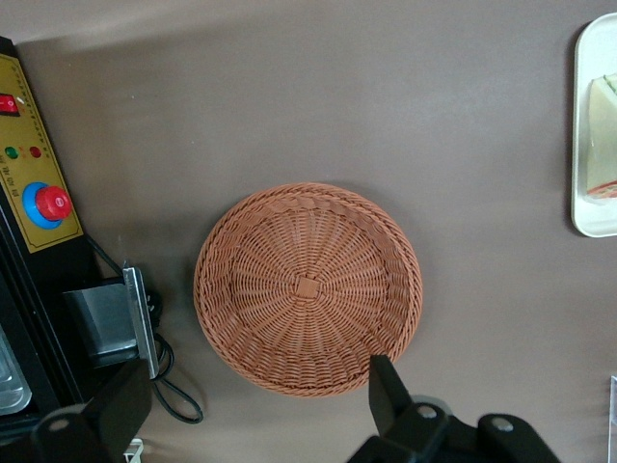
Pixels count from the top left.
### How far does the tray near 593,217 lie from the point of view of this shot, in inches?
19.2 in.

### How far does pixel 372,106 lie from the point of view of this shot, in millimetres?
470 mm.

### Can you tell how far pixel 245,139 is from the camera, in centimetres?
48.7 cm.

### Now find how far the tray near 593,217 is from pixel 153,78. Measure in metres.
0.599 m.

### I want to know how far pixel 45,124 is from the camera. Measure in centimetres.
49.3 cm.

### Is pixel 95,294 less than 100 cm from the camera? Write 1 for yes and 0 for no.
1

